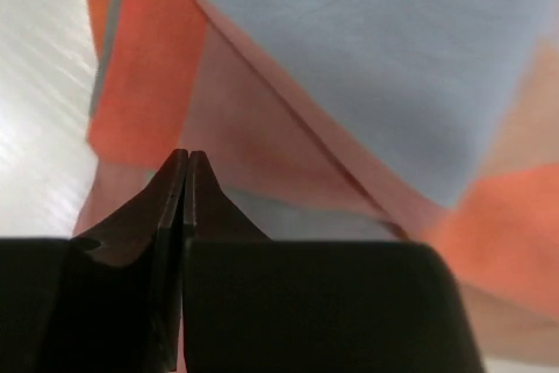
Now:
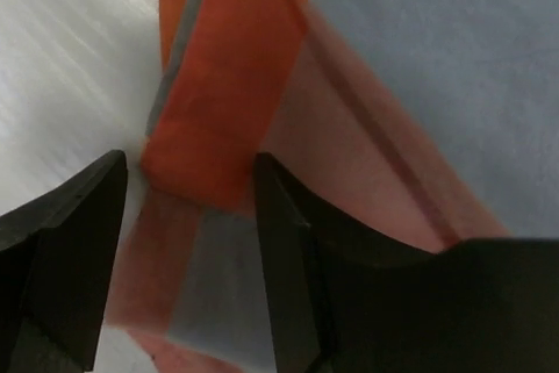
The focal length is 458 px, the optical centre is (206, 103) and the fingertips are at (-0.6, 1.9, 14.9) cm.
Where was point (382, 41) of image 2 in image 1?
[248, 7]
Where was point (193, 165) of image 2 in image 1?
[131, 136]
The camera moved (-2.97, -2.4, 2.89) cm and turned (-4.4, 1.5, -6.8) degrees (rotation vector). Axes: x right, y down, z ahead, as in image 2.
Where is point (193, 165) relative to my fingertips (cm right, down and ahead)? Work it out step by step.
In image 1: (131, 136)
Lens distortion: small
Corrected for the turn = (131, 136) rotated by (4.4, -1.5, 6.8) degrees = (117, 91)
Shift in x = 117 - 193 = -76 px
Pixels from centre = 117 - 206 = -89 px
Depth = (focal length * move right - pixels from centre * move ahead) / shift = (458 * (-2.97) - (-89) * 2.89) / (-76) = (-1360.26 - (-257.21)) / (-76) = -1103.05 / (-76) = 14.5 cm
Right of the camera = (x - centre x) * depth / focal length = (193 - 206) * 14.5 / 458 = -0.4 cm
Down from the camera = (y - centre y) * depth / focal length = (165 - 103) * 14.5 / 458 = 2.0 cm
Offset = (right, down, depth) - fingertips = (-0.4, 2.0, 14.5) - (-0.6, 1.9, 14.9) = (0.2, 0.1, -0.4) cm
Is that point where the fingertips would close? yes
